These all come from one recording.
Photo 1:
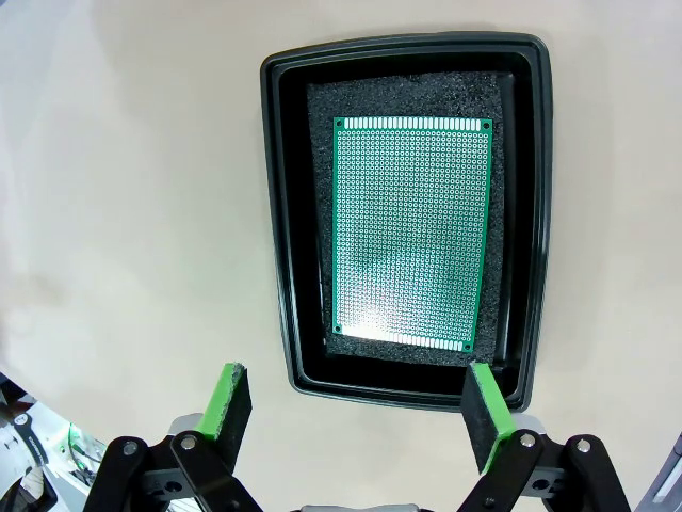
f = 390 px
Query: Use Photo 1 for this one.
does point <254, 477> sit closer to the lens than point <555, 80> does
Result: No
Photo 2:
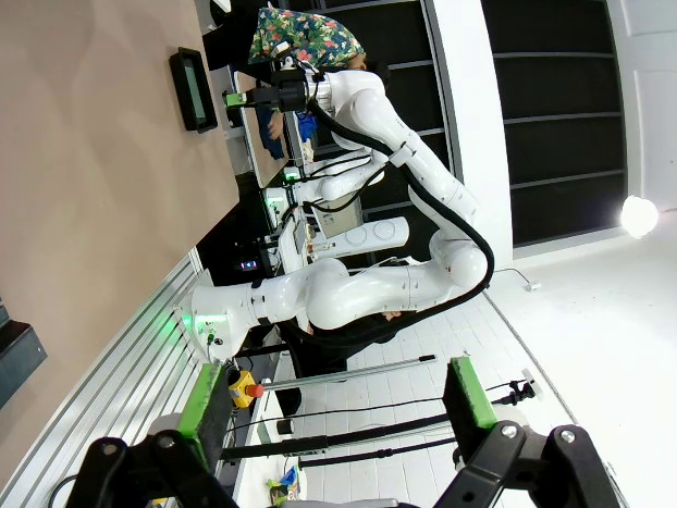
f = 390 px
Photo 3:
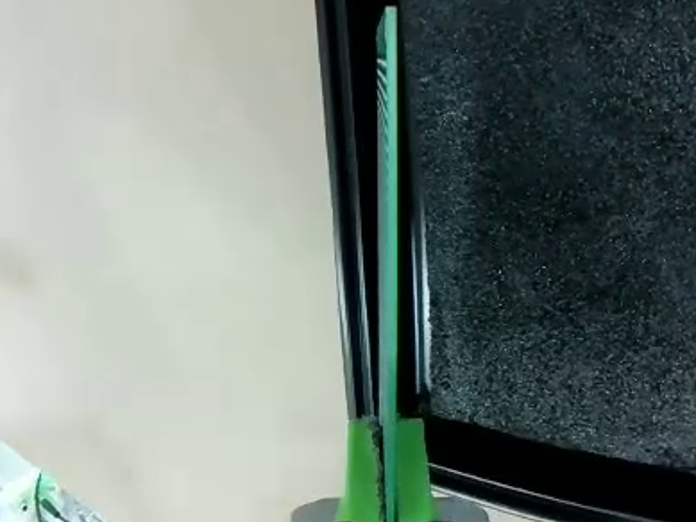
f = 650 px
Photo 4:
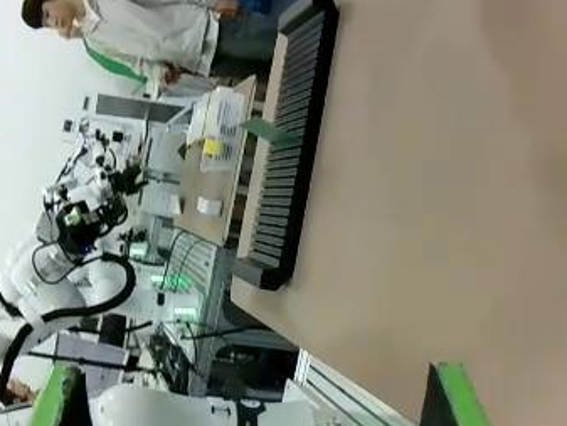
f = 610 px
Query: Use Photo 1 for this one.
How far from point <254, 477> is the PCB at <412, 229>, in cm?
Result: Just about 26.4 cm.
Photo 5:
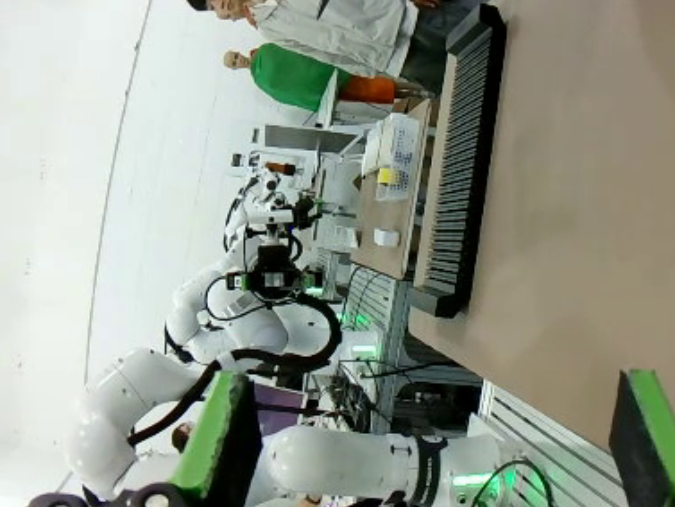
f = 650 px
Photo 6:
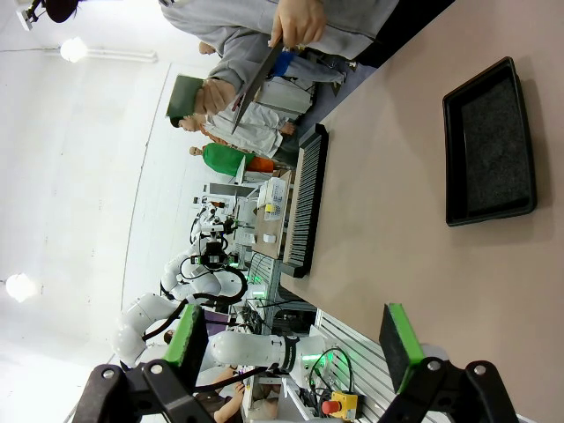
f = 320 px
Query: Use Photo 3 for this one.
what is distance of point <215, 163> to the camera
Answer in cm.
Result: Approximately 27.7 cm.
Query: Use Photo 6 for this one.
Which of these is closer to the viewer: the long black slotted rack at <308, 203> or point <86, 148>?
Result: The long black slotted rack at <308, 203>.
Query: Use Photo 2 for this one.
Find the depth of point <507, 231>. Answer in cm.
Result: I'd estimate 479.6 cm.
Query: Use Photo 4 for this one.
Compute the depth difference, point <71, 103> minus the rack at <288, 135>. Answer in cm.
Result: It's 438.9 cm deeper.
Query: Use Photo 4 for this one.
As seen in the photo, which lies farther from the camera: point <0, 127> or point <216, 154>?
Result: I think point <0, 127>.
